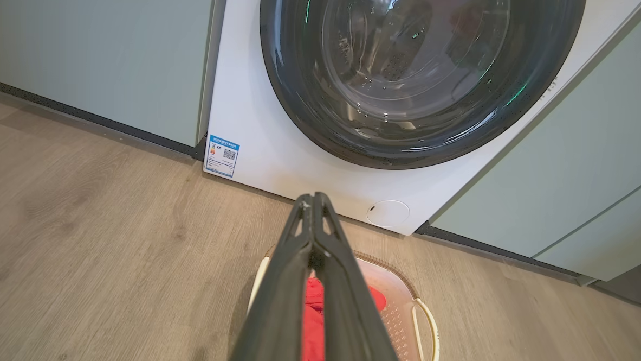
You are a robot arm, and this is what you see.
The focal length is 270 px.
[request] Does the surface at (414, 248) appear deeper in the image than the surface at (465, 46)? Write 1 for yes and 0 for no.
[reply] 1
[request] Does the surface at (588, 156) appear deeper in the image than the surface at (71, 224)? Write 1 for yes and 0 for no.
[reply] 1
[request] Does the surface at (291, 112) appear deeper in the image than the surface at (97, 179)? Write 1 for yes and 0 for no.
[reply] 0
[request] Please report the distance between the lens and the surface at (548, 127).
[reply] around 53.3 centimeters
